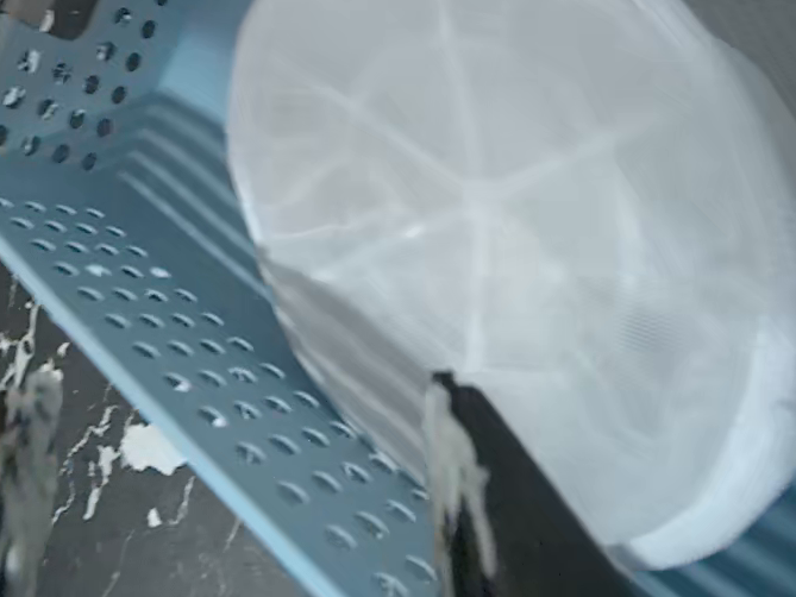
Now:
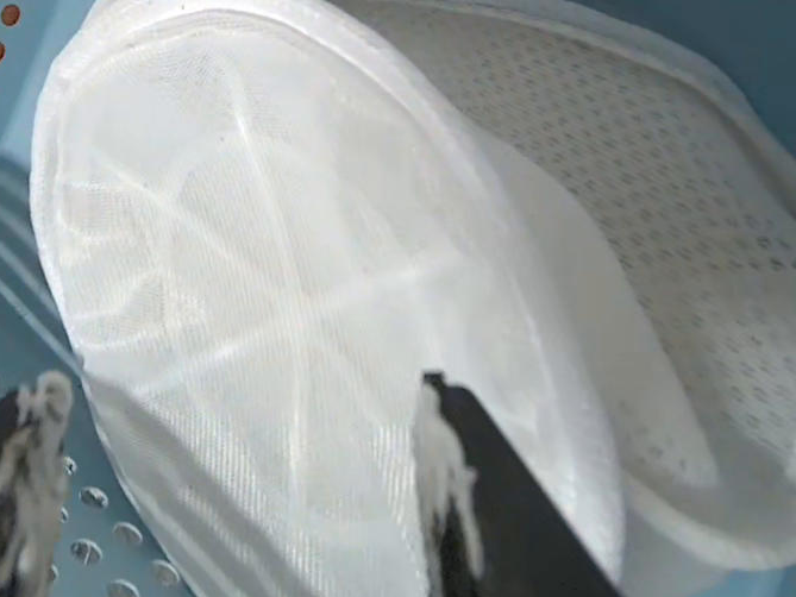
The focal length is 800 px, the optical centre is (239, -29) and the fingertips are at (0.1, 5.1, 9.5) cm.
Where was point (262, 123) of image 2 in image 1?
[465, 21]
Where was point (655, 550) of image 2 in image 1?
out of view
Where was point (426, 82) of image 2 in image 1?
out of view
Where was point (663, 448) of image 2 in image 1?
out of view
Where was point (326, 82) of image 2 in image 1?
out of view
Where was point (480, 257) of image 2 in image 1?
[683, 117]
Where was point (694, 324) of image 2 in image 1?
out of view
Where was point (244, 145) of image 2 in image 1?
[443, 43]
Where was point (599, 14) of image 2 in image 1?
out of view
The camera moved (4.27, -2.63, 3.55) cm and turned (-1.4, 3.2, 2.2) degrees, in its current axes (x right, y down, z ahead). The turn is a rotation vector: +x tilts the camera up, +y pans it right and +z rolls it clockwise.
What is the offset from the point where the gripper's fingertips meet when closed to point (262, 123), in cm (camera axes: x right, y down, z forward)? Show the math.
Same point in image 1: (465, 21)
Lens distortion: small
Corrected for the turn = (465, 21) rotated by (1.4, -3.2, -2.2) degrees = (419, -7)
Disparity in x = 419 − 262 = 157 px
Pixels from centre = 419 − 239 = 180 px
Depth = (focal length × move right − pixels from centre × move ahead) / disparity = (800 × 4.27 − 180 × 3.55) / 157 = (3416 − 639) / 157 = 2777 / 157 = 17.7 cm
Right of the camera ≈ 0.5 cm
Down from the camera ≈ 3.1 cm
Offset = (right, down, depth) − fingertips = (0.5, 3.1, 17.7) − (0.1, 5.1, 9.5) = (0.4, -2.0, 8.2) cm
Between the fingers? no
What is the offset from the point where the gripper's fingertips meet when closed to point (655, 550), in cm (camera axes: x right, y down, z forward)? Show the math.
Same point in image 1: out of view, so can't triangulate
Estimated depth ≈ 12.9 cm
Right of the camera ≈ 6.7 cm
Down from the camera ≈ 8.7 cm
Offset = (right, down, depth) − fingertips = (6.7, 8.7, 12.9) − (0.1, 5.1, 9.5) = (6.6, 3.6, 3.4) cm
Between the fingers? no
